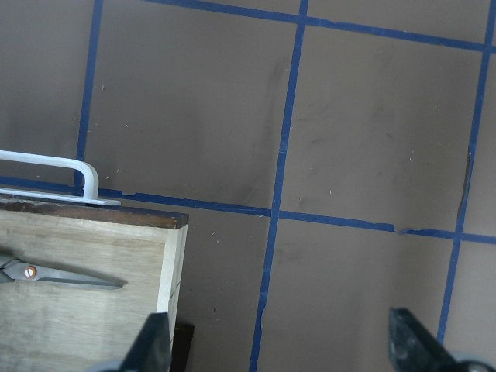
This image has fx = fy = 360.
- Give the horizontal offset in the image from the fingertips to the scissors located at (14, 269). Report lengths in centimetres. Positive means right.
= -22.1
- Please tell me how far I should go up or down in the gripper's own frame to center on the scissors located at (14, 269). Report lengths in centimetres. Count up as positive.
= -3.1
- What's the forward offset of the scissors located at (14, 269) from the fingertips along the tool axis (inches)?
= 5.9
